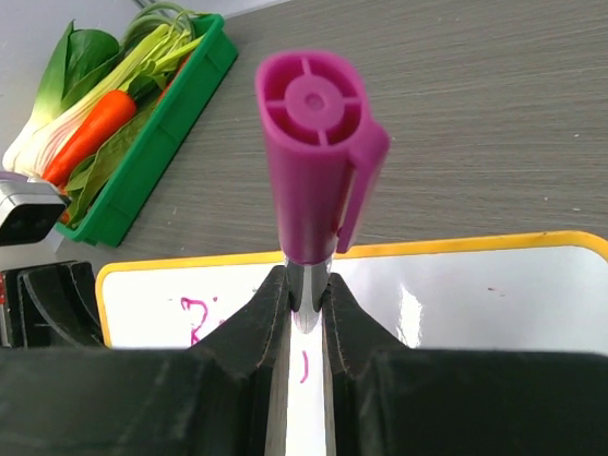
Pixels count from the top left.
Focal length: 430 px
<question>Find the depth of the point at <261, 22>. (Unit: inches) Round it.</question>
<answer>roughly 26 in</answer>
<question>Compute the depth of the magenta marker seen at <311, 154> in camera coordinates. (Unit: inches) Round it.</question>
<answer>roughly 2 in</answer>
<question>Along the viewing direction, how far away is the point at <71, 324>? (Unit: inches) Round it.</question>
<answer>roughly 12 in</answer>
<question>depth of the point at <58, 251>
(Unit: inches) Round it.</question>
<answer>roughly 26 in</answer>
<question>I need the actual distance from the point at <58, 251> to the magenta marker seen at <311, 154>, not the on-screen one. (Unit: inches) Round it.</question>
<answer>roughly 28 in</answer>
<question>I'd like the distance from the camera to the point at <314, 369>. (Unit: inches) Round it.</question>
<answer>roughly 9 in</answer>
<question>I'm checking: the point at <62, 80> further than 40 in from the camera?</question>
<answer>no</answer>
